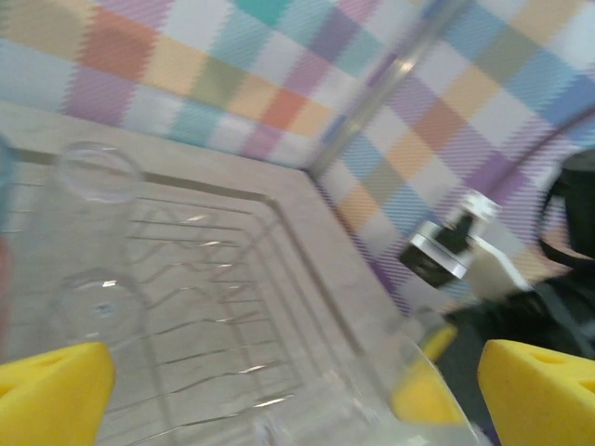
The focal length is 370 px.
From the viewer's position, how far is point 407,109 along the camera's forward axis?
84.4 cm

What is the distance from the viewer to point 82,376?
8.0 cm

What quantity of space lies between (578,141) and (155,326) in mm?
736

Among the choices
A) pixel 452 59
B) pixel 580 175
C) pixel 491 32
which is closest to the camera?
pixel 580 175

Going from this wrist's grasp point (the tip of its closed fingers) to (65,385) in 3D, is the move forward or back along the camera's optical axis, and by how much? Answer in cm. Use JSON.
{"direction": "back", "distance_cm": 1.8}

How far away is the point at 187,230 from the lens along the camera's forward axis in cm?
53.3

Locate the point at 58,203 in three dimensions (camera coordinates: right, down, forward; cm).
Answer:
(-16.4, -1.4, 25.3)

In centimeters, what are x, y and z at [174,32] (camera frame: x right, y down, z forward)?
(-18.0, -29.2, 55.2)

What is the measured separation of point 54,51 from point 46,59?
1.6 cm

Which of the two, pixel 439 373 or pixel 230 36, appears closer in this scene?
pixel 439 373

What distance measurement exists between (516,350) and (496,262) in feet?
0.557

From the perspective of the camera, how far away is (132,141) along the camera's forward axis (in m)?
0.598

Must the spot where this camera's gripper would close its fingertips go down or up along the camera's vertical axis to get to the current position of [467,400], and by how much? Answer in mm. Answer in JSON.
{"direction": "down", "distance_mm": 63}

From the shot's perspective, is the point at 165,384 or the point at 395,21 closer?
the point at 165,384

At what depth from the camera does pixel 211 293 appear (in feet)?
1.576

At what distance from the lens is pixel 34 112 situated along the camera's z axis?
1.668 feet

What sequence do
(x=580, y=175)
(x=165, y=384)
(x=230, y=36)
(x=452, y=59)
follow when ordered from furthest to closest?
(x=452, y=59)
(x=230, y=36)
(x=165, y=384)
(x=580, y=175)

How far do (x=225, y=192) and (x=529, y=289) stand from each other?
0.351m

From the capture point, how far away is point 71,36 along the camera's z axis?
1.599 ft

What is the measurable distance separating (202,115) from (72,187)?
47.6cm

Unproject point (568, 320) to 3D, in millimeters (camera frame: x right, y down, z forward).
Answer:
(147, 51, 192)

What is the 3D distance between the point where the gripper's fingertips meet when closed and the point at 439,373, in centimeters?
14.7

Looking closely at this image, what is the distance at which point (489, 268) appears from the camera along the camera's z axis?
0.771 ft

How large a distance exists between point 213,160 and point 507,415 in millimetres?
686

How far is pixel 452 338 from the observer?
0.212 meters

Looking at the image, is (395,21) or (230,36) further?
(395,21)

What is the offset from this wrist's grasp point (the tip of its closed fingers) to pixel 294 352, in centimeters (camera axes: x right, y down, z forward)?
(0.2, 14.0, 40.4)
